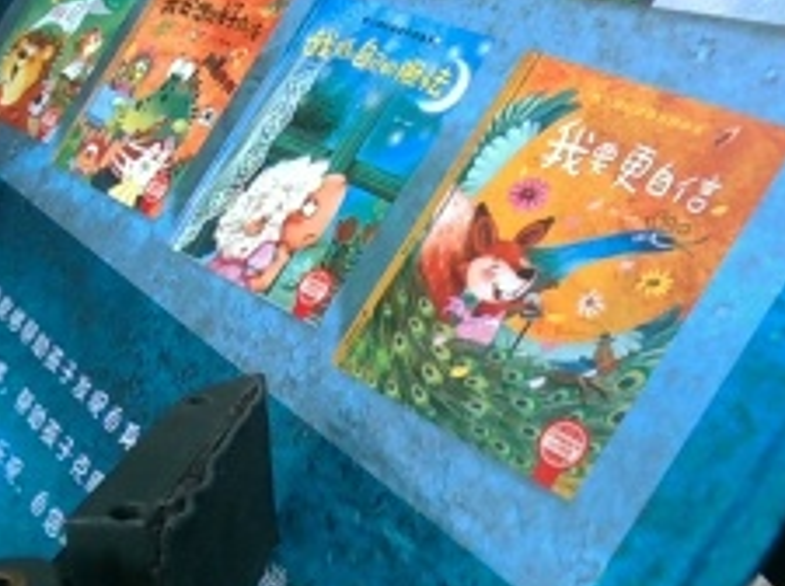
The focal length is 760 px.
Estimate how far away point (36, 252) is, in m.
0.154
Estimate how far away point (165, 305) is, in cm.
12.2
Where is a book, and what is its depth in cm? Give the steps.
Location: (539, 291)
Endpoints: (451, 432), (663, 91)
Span in pixels = √((663 - 451)² + (432 - 91)²) = 402 px
Physical span ≈ 4.6 cm
Depth = focal length · physical span / span in pixels = 760 · 4.6 / 402 = 8.7 cm
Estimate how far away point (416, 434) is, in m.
0.091
